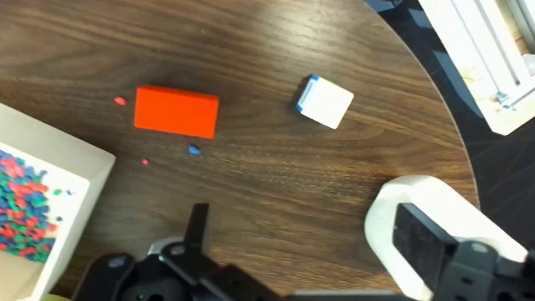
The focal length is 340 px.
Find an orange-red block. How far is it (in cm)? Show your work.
Position in the image: (173, 111)
Opposite edges: (135, 105), (216, 118)
Span in the image = √((216 − 135)² + (118 − 105)²) = 82 px
Actual span ≈ 6.2 cm
Distance from the camera = focal length × actual span / span in the image = 340 × 6.2 / 82 = 25.7 cm
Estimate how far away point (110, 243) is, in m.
0.32
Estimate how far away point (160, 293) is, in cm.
11.3
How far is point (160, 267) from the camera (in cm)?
11.2
